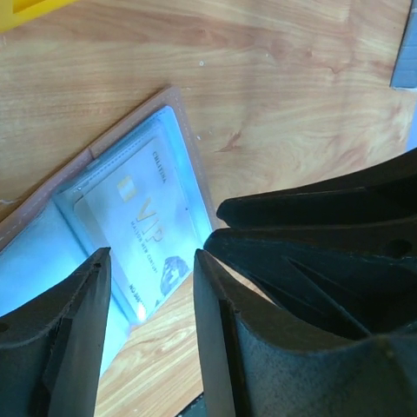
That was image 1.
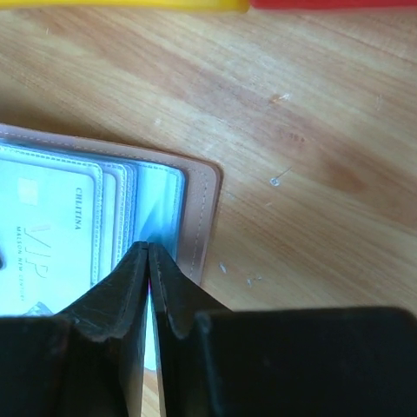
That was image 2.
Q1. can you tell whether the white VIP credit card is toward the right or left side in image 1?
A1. left

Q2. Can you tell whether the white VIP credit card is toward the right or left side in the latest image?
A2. left

